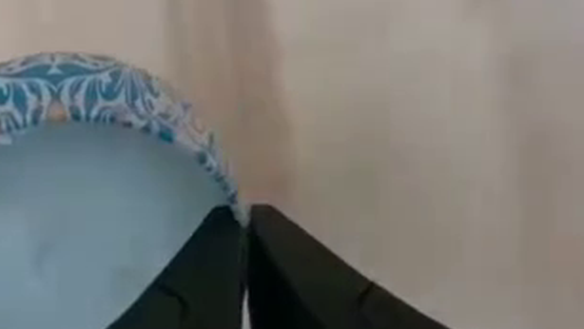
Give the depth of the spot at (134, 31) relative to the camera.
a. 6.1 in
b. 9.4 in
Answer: a. 6.1 in
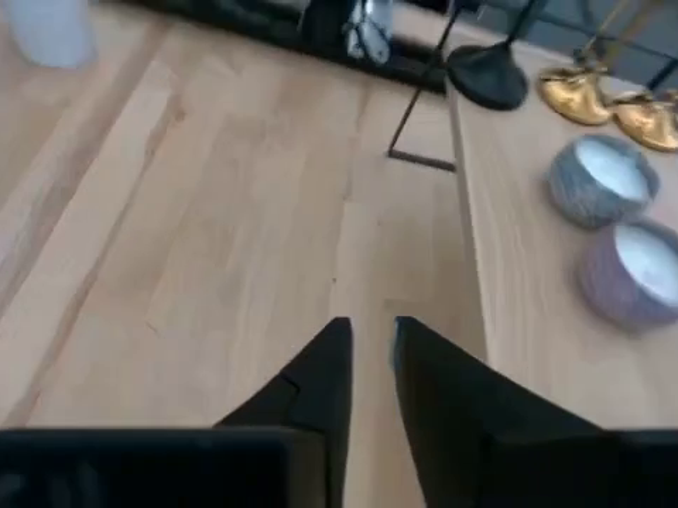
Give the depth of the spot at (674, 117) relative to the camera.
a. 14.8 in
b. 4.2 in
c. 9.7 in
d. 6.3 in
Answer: a. 14.8 in
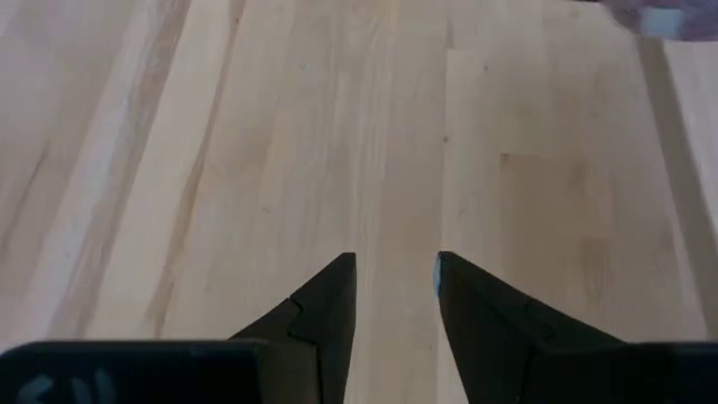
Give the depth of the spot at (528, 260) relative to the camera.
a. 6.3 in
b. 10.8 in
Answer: b. 10.8 in
